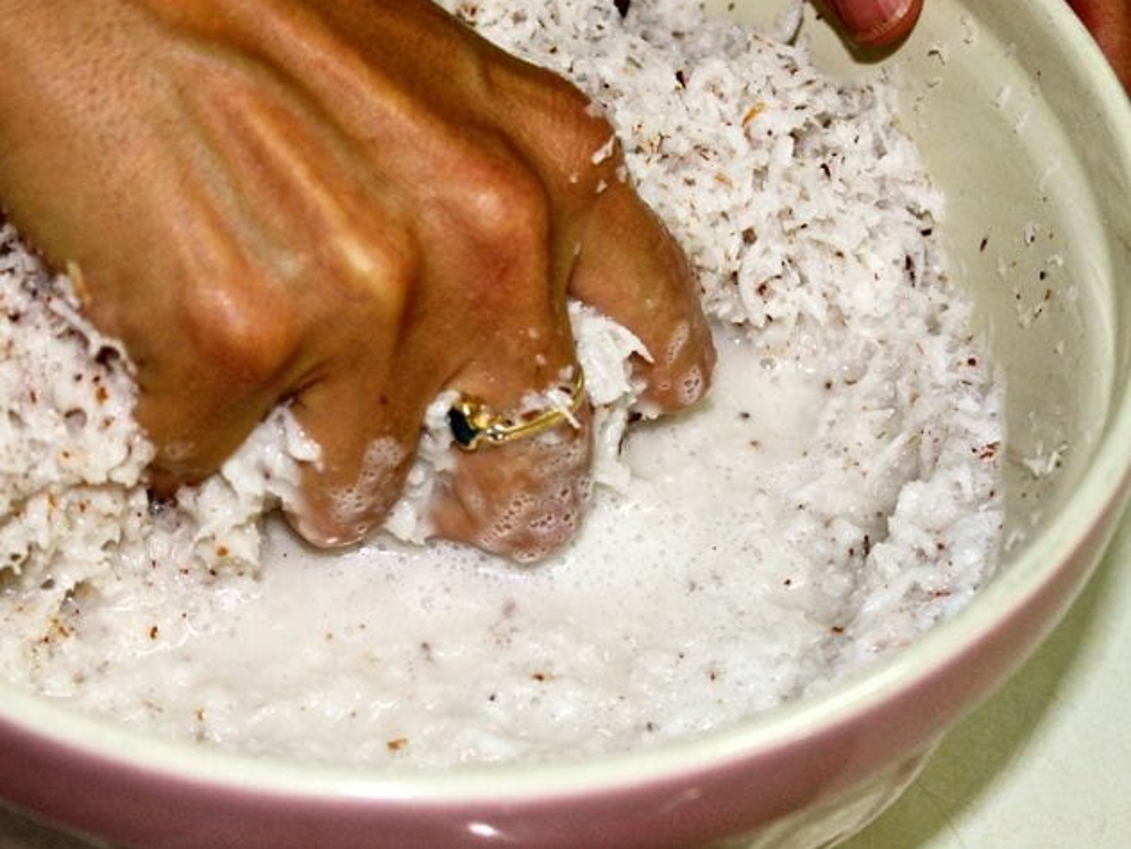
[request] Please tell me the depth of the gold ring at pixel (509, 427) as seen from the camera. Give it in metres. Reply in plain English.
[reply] It's about 0.378 m away.
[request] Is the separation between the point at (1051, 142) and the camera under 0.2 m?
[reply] Nope.
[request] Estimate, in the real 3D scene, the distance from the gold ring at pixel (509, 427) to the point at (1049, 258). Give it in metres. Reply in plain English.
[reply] Close to 0.086 m.
